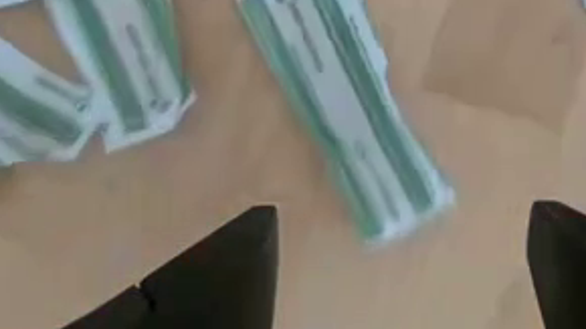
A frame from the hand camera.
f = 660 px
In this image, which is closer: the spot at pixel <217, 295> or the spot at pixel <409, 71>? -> the spot at pixel <217, 295>
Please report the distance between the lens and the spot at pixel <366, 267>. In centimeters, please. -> 21 cm
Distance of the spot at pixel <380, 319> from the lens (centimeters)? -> 21 cm
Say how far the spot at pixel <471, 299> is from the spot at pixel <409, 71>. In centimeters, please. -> 8 cm
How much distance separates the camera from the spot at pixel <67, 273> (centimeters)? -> 21 cm
